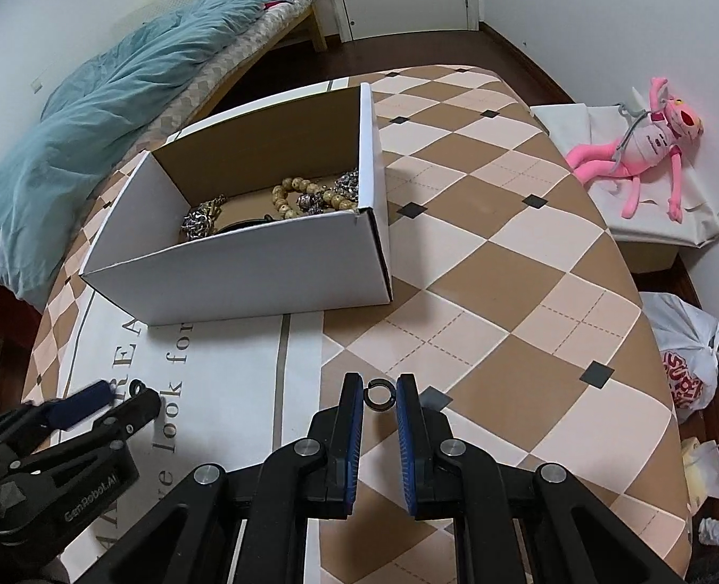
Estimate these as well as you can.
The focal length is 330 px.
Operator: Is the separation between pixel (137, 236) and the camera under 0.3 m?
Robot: yes
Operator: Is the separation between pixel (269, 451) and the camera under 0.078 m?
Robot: no
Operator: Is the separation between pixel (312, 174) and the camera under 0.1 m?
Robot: no
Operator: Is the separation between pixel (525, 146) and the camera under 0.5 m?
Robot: yes
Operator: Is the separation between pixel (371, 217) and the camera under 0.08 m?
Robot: no
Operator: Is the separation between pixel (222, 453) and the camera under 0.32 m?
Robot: yes
